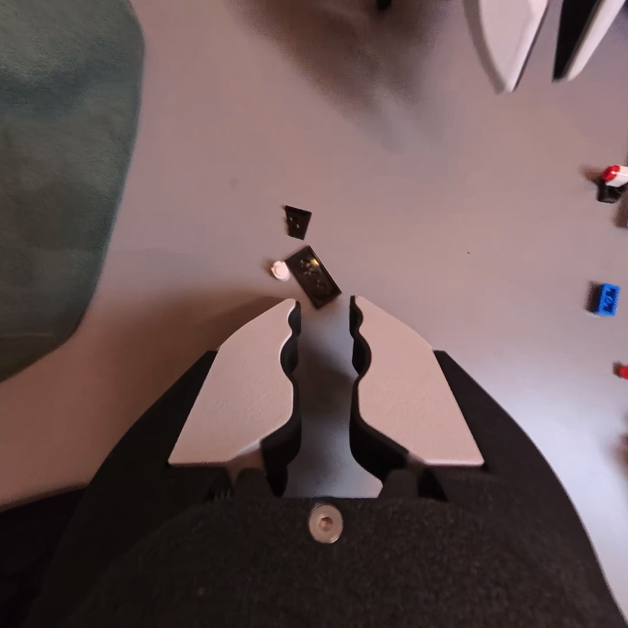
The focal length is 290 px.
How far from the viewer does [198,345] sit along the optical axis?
15.9 cm

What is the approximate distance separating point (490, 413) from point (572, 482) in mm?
123

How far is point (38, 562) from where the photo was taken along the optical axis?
0.13 m

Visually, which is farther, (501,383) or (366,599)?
(501,383)

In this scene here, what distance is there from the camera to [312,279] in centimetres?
15.9

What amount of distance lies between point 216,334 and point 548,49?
252 millimetres

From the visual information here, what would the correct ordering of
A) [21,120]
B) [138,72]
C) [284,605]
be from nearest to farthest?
[284,605] < [21,120] < [138,72]

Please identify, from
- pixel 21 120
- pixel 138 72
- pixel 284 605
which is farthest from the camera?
pixel 138 72

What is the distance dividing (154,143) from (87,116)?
3.1cm

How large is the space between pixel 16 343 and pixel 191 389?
121 millimetres

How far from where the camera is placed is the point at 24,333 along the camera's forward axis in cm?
14.1

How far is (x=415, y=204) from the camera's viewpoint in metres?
0.16

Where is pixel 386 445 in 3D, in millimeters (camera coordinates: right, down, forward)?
(17, 30, 65)

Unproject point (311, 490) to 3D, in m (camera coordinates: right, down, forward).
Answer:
(-0.001, 0.091, 0.146)

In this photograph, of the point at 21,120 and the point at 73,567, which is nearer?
the point at 73,567

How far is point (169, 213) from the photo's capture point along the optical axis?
17.0 cm

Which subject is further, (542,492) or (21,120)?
(21,120)

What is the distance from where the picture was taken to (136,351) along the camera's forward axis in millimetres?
161

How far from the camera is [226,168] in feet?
0.56

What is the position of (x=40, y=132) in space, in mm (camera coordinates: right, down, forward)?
(-123, -82, 139)

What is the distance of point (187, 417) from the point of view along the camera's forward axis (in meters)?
0.07

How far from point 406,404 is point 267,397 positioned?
3.7cm
